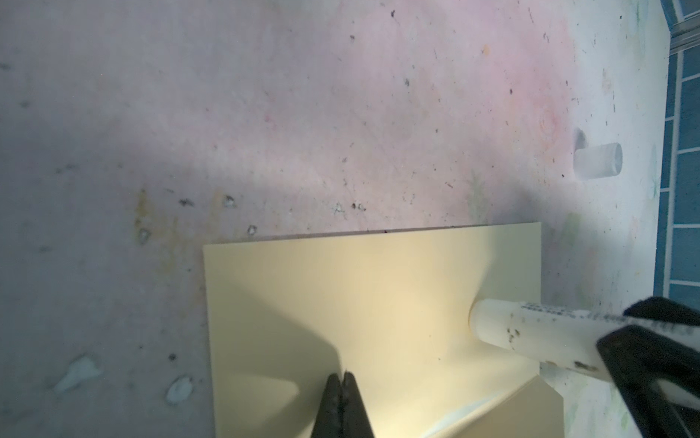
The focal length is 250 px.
What's the camera depth reading for the cap located at (x=598, y=159)?
1. 0.222 metres
2. 0.055 metres
3. 0.110 metres
Answer: 1.
How far into the scene is the envelope located at (x=377, y=304), counting from the camera?
1. 0.052 metres
2. 0.106 metres
Answer: 2.
depth of the spot at (x=499, y=256) relative to the spot at (x=372, y=225), how much more
1. 0.053 metres
2. 0.094 metres
Answer: 1.
Please tell me the depth of the spot at (x=162, y=130) as seen from the camera.
1. 0.117 metres
2. 0.069 metres
Answer: 2.
Depth check: which is nearer the camera, the stick located at (x=524, y=331) or the spot at (x=455, y=34)?
1. the spot at (x=455, y=34)
2. the stick located at (x=524, y=331)
Answer: 2.
How far away from the viewer does the spot at (x=534, y=327) sit?
1. 0.201 metres
2. 0.117 metres
3. 0.345 metres
4. 0.593 metres
Answer: 2.
Check whether the distance from the camera to the spot at (x=342, y=121) exceeds 0.06 metres.
1. No
2. Yes
Answer: 2.
How far off is the spot at (x=340, y=46) from whoever took this picture?
1. 0.224 metres
2. 0.102 metres
3. 1.083 metres
4. 0.493 metres
Answer: 2.
